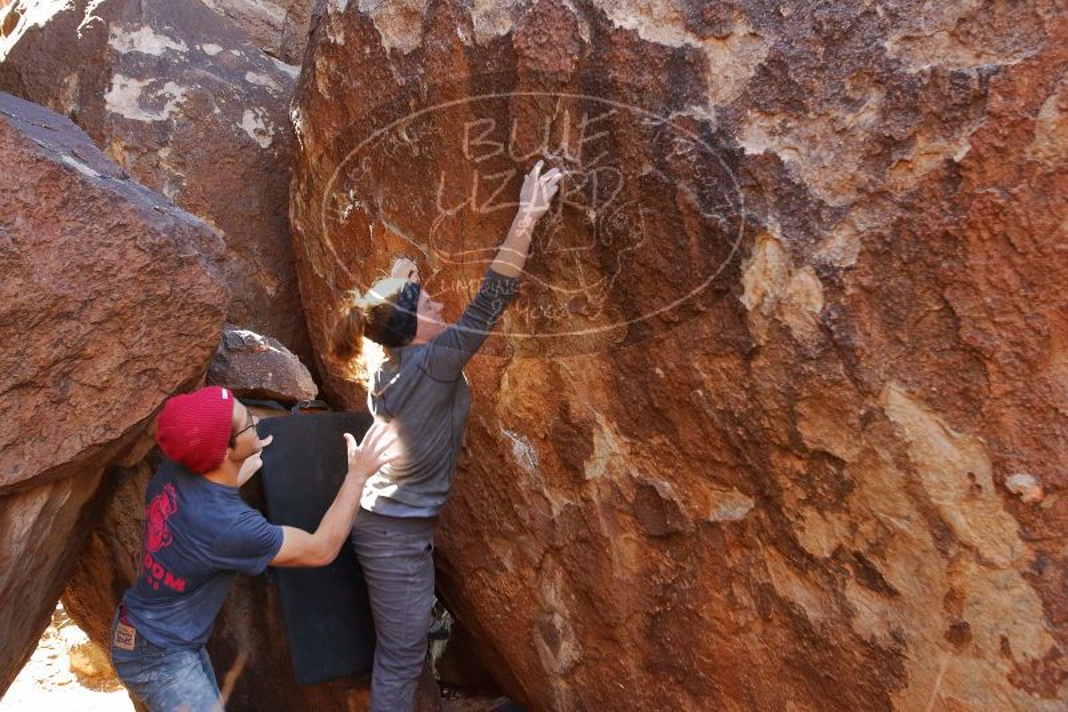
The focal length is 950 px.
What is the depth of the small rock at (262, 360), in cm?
261.7
